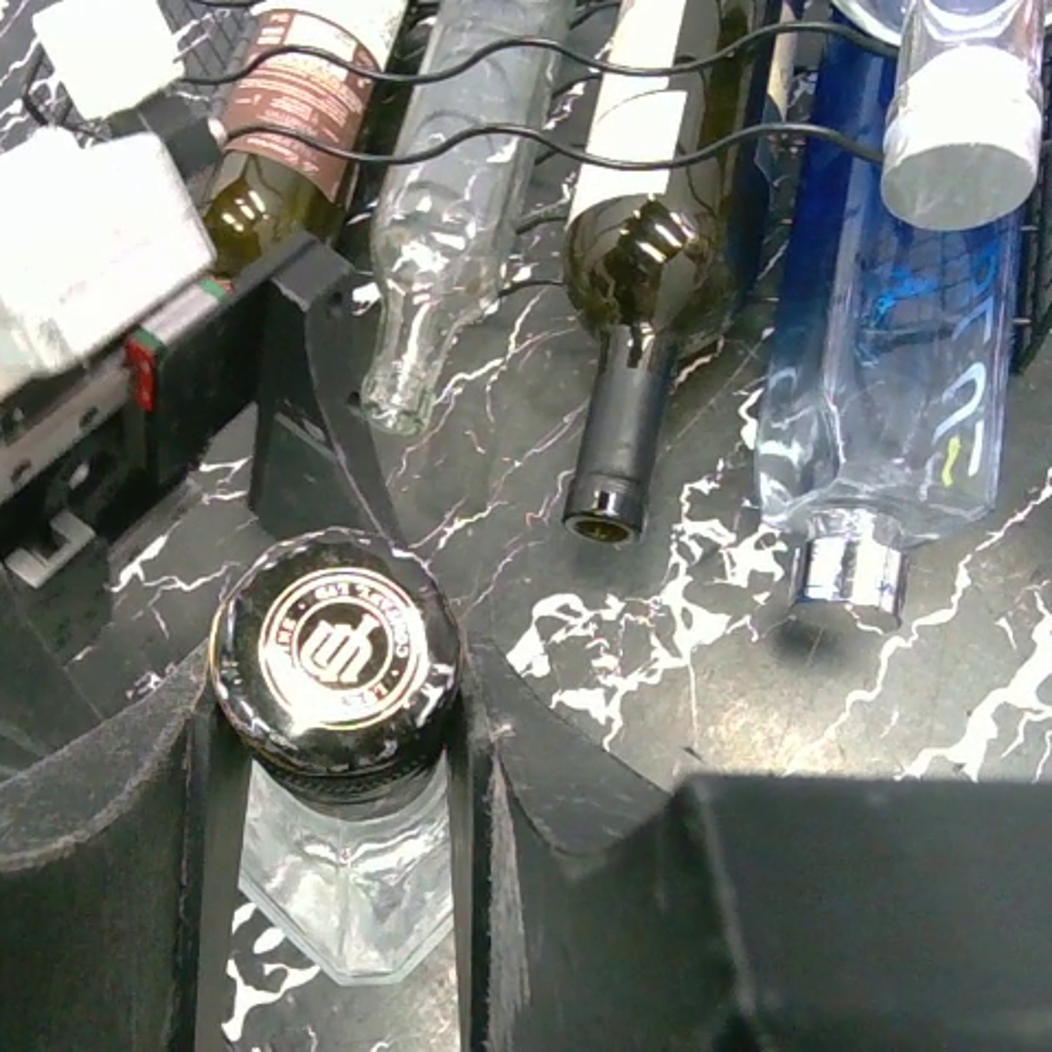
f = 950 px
Question: Suppose a cable pulls the wine bottle at x=279, y=185 and the black cap at x=338, y=652 toward the lens at the same speed. Does the black cap at x=338, y=652 arrive first?
Answer: yes

Question: Would the blue bottle at x=899, y=294 be left of centre in a horizontally flipped copy of this image?
Answer: yes

Question: Were both items moved onto the same ray from the camera without changing their distances, which would be the occluded one, the blue bottle at x=899, y=294 or the black cap at x=338, y=652?
Answer: the blue bottle

Question: If objects in the photo were listed from top to bottom, which of the black cap at x=338, y=652 or the wine bottle at x=279, y=185 would come earlier?
Answer: the wine bottle

Question: As a shutter curtain closes across the frame starting from the left, which is hidden last, the wine bottle at x=279, y=185 or the blue bottle at x=899, y=294?
Answer: the blue bottle

